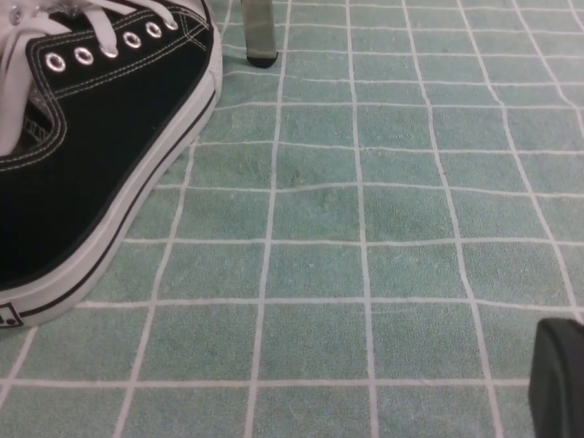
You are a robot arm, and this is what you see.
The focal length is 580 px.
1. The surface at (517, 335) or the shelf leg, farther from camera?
Checking the surface at (517, 335) against the shelf leg, the farther from the camera turns out to be the shelf leg.
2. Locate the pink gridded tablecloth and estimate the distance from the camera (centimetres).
This photo doesn't show any pink gridded tablecloth.
